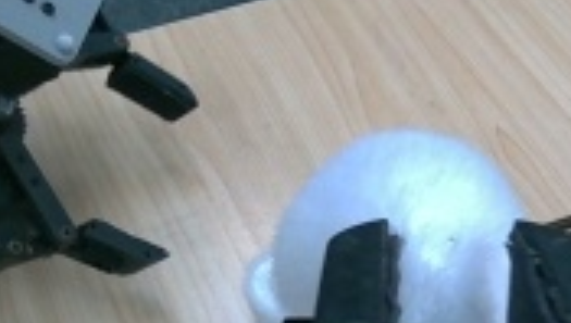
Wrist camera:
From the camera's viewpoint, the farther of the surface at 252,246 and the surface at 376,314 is the surface at 252,246.
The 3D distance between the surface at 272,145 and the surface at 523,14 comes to 0.20 meters.
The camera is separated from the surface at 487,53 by 0.45 meters.
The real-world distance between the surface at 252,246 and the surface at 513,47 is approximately 0.22 meters.
